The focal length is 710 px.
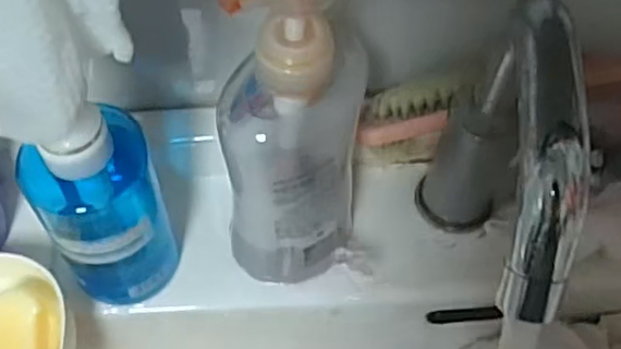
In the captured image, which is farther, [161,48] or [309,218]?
[161,48]

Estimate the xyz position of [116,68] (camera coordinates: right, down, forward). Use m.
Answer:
(-0.122, -0.067, 0.435)

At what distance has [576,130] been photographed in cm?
26.7

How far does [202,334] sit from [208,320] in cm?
1.2

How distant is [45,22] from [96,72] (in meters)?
0.230

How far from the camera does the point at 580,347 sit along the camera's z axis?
1.473 ft

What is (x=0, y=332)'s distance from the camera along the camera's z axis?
0.394m

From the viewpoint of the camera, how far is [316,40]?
305 mm

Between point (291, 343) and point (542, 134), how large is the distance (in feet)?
1.077

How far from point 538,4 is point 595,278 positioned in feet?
0.716

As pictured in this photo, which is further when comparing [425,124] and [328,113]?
[425,124]

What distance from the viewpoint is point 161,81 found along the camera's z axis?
0.451 m

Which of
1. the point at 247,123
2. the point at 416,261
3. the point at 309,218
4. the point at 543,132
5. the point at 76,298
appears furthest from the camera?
the point at 416,261

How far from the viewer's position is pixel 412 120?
44.0 cm

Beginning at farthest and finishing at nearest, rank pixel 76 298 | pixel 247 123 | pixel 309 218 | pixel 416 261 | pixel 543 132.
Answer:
pixel 416 261 → pixel 76 298 → pixel 309 218 → pixel 247 123 → pixel 543 132

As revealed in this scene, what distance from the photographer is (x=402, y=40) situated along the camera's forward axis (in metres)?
0.440

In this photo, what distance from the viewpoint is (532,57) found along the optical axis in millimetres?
287

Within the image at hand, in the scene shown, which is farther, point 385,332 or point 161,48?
point 385,332

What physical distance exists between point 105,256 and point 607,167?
0.925ft

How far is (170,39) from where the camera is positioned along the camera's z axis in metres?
0.448

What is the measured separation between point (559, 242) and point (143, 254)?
24.6cm

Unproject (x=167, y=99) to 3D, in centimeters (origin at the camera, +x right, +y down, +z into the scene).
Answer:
(-9.3, -4.9, 45.5)

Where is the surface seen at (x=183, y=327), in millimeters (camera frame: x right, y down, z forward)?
(-97, 117, 535)
